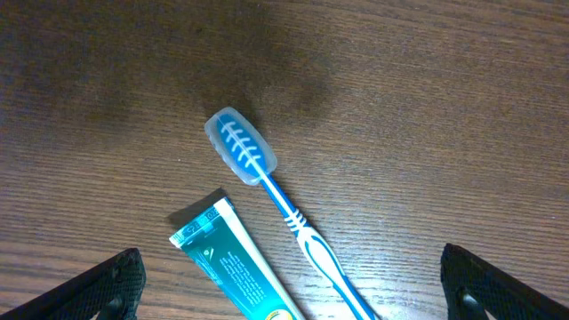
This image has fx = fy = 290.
[request] By how much, and which way, is the blue-and-white toothbrush at 242,147 off to the side of the gripper?
[reply] left: 1.8 cm
[request] By how much, and which way, is the teal toothpaste tube at 214,240 off to the side of the gripper?
[reply] left: 3.4 cm
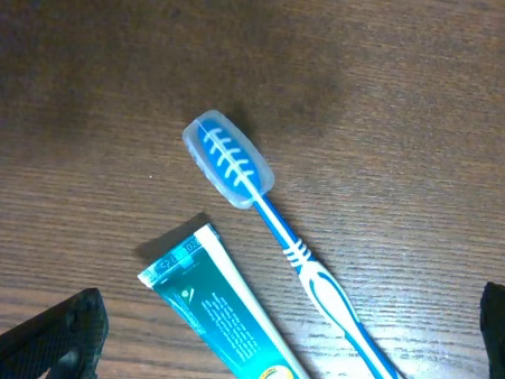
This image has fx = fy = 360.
[request] By how much, and which way, is the blue-and-white toothbrush at 230,160 off to the side of the gripper?
[reply] left: 1.8 cm
[request] By how much, and which way, is the teal toothpaste tube at 195,278 off to the side of the gripper?
[reply] left: 3.4 cm
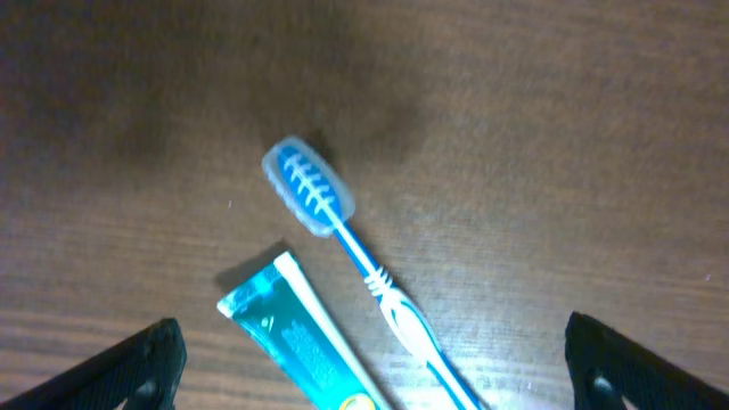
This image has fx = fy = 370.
[request] By how much, and which way, is the teal toothpaste tube at 271,305 off to the side of the gripper?
[reply] left: 3.6 cm
[request] By how much, and which way, is the blue-and-white toothbrush at 312,189 off to the side of the gripper?
[reply] left: 1.7 cm
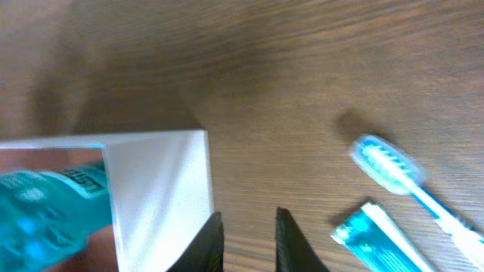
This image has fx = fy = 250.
[request] By how much, and which way, is the blue-and-white toothbrush at 387,165 off to the side of the gripper?
[reply] right: 8.0 cm
